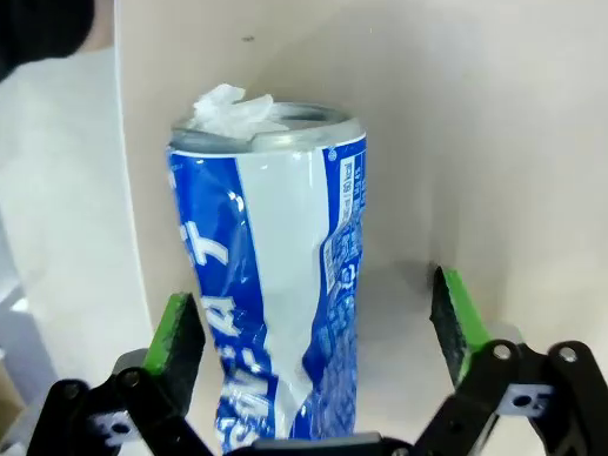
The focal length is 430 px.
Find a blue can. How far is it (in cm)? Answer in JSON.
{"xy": [271, 203], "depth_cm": 9.0}
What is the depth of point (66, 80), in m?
1.075
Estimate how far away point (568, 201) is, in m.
0.130
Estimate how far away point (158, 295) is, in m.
0.164
